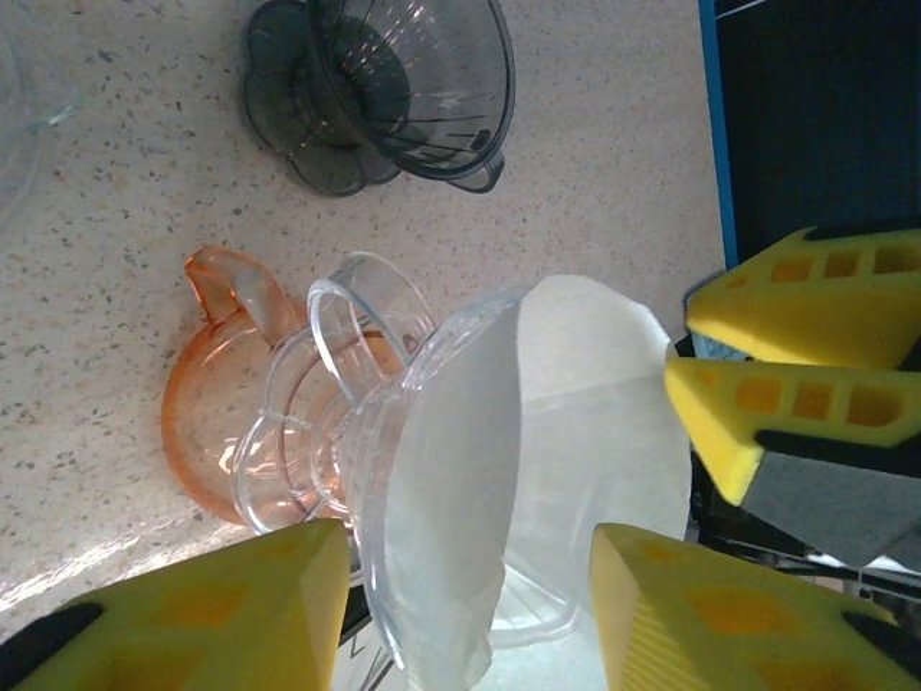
[request] If the orange cup seen at (x=203, y=418) is nudged a bit to the left in the camera view, does the horizontal gap between it and the filter seen at (x=590, y=418) shrink?
[reply] No.
[request] Moving leftward in the image from the filter seen at (x=590, y=418), is the gripper heading away from or toward the orange cup seen at (x=203, y=418)?
[reply] Toward.
[request] Should the photographer's focus distance for the orange cup seen at (x=203, y=418) be set nearer or farther compared with that for the filter seen at (x=590, y=418)?
[reply] Farther.
[request] Which would a tape measure from the camera show a smaller reading for, the orange cup seen at (x=203, y=418) or the filter seen at (x=590, y=418)?
[reply] The filter.
